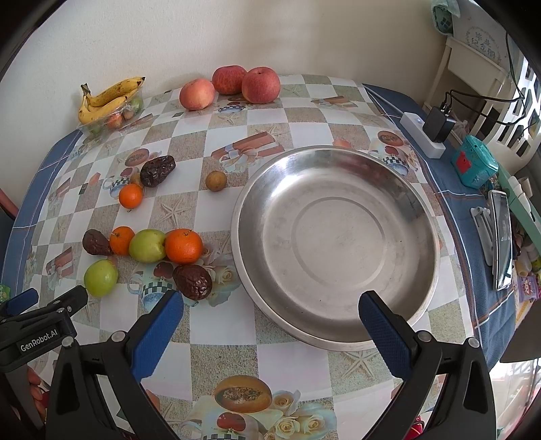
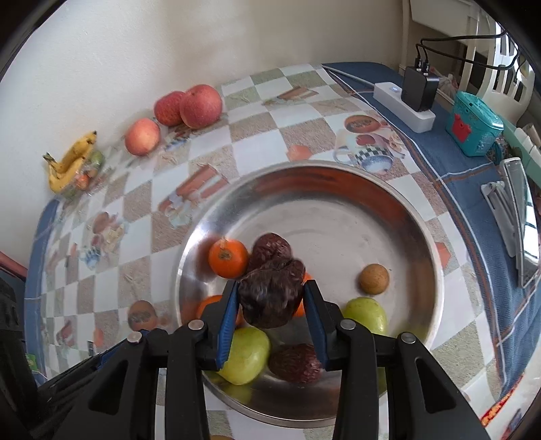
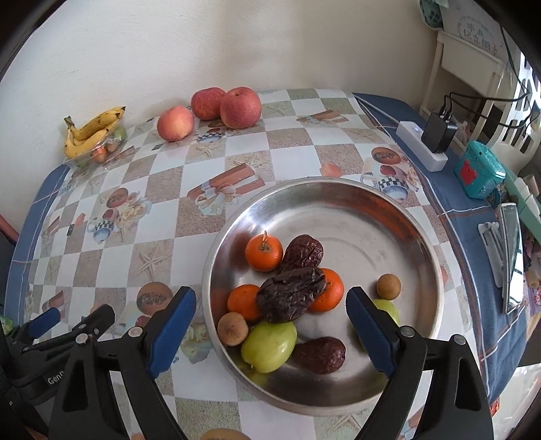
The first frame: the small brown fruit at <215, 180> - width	2.7 centimetres
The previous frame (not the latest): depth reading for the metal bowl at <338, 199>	19.5 centimetres
